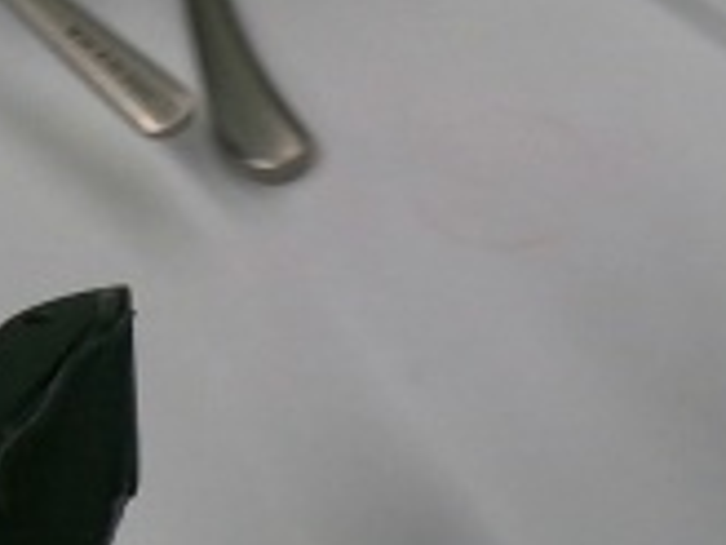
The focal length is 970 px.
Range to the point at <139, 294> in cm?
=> Estimated at 20.4 cm.
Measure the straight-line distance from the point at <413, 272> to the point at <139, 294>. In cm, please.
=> Around 5.8 cm.
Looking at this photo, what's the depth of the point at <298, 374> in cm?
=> The camera is 18.6 cm from the point at <298, 374>.
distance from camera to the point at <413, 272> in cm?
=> About 19.6 cm.
